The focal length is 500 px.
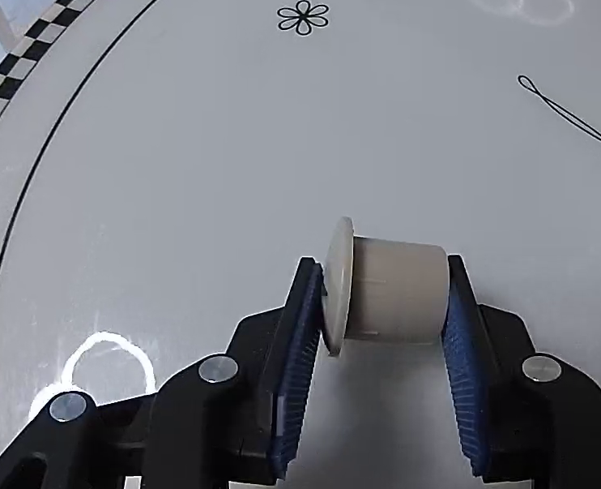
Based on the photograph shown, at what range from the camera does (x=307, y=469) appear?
4.88 inches

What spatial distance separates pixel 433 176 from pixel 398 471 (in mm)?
93

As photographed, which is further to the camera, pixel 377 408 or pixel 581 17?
pixel 581 17

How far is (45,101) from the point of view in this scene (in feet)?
0.60

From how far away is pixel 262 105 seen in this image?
0.578 feet

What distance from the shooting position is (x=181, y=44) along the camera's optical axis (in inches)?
7.61

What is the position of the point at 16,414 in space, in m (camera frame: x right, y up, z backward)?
(-0.089, -0.055, -0.132)

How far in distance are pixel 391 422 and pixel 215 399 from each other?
0.231 ft

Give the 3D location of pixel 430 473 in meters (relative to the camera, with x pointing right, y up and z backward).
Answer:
(0.032, -0.062, -0.121)

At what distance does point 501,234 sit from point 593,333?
4.3 cm

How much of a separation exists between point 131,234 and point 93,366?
1.73 inches

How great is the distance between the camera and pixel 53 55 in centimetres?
19.6

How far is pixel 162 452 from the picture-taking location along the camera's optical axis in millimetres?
63

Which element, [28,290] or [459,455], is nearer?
[459,455]

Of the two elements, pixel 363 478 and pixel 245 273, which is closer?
pixel 363 478

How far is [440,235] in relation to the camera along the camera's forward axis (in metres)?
0.15

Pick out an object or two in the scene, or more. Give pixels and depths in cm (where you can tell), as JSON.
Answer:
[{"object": "round white table", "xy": [219, 151], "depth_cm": 16.8}, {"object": "small beige empty spool", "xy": [389, 293], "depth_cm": 10.3}, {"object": "black thread", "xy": [599, 139]}]

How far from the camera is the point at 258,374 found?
81 millimetres
